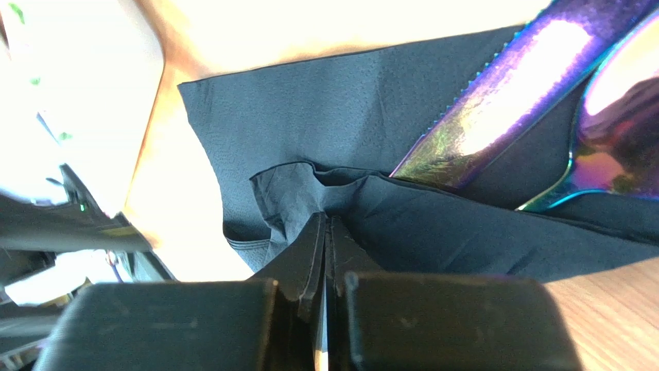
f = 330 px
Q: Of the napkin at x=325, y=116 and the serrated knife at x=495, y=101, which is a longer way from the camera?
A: Looks like the napkin.
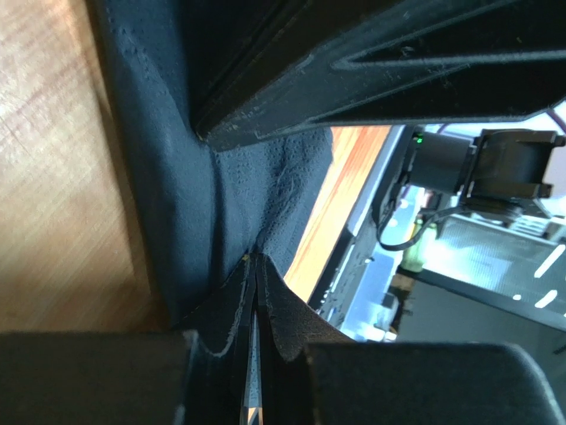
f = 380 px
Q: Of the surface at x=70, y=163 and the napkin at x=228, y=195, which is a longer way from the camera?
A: Looks like the napkin at x=228, y=195.
